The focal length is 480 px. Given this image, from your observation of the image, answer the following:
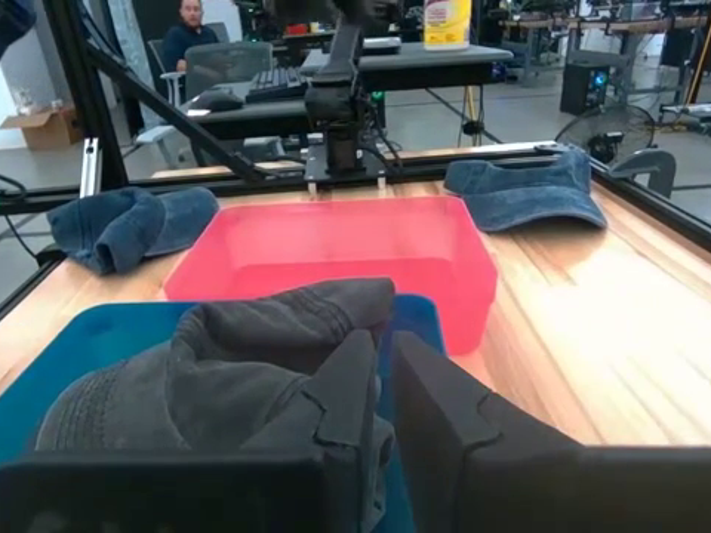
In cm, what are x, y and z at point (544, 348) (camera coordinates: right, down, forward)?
(15.0, 6.6, 38.5)

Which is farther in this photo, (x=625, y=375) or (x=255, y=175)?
(x=255, y=175)

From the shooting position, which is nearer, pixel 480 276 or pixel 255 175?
pixel 480 276

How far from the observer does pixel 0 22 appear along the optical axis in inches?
26.79

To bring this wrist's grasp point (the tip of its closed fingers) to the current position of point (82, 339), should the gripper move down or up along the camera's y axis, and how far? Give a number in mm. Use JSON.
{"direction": "down", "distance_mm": 34}

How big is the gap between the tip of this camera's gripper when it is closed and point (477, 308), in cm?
26.9

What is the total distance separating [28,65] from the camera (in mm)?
3848

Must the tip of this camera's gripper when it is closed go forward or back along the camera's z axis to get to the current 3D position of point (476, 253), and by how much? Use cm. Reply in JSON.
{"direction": "forward", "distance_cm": 30.3}

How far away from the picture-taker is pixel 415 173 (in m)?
0.77

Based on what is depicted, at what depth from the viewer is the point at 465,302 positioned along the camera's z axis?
0.36 meters

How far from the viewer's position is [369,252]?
53.4 centimetres

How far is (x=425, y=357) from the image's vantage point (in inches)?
3.50

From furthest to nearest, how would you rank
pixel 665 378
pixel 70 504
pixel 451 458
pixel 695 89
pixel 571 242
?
pixel 695 89, pixel 571 242, pixel 665 378, pixel 451 458, pixel 70 504

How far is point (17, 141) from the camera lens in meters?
3.81

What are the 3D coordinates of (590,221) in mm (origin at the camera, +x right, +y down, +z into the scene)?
(262, -50, 541)

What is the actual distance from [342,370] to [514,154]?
81.8 cm

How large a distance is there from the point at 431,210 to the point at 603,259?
0.19 m

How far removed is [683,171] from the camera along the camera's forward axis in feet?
9.54

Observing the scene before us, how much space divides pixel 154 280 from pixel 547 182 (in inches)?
19.24

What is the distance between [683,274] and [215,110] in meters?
0.99

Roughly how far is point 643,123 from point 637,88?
3.918ft

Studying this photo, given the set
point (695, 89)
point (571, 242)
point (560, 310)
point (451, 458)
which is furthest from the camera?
point (695, 89)

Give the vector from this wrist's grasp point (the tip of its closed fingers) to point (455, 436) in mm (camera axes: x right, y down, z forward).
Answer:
(7, 5, -42)

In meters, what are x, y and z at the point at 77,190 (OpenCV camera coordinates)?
(-0.465, -0.128, 0.781)

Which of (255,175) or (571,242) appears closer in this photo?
(571,242)

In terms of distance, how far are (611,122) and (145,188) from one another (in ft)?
9.06

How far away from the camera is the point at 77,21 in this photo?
2.111ft
